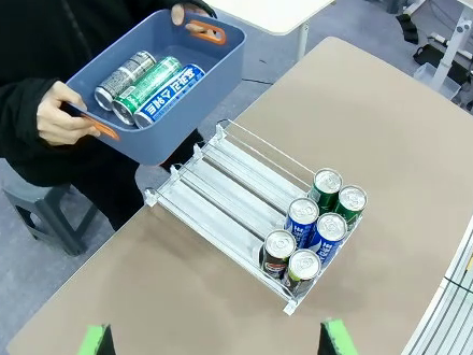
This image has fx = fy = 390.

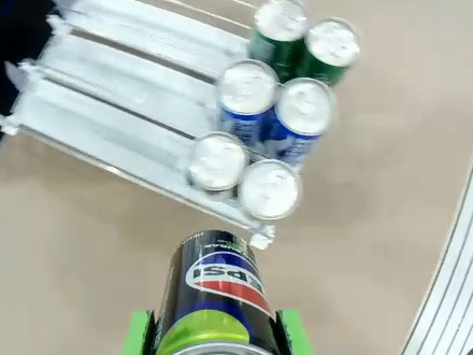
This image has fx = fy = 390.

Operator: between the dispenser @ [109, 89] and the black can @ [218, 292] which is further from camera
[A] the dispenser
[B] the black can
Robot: [A] the dispenser
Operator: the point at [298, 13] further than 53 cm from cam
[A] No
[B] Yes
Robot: [A] No
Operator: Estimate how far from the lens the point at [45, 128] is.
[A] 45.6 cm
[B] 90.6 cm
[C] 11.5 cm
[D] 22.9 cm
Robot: [A] 45.6 cm
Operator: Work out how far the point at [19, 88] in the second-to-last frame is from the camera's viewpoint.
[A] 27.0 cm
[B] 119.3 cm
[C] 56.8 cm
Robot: [C] 56.8 cm
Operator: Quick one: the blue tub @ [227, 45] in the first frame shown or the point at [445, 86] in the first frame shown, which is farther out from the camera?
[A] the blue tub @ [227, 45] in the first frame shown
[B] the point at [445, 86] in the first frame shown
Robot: [B] the point at [445, 86] in the first frame shown
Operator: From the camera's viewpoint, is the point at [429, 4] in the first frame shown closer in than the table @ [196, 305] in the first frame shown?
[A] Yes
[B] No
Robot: [B] No
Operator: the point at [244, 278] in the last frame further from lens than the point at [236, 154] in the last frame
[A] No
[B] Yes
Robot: [A] No
